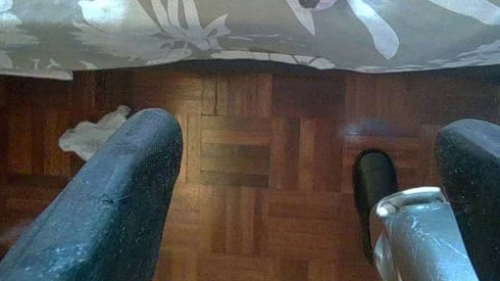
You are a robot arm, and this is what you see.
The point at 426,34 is 388 mm above the floor.
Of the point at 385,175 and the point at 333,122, the point at 333,122 is lower.
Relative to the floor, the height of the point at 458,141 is 591 mm.
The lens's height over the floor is 687 mm.
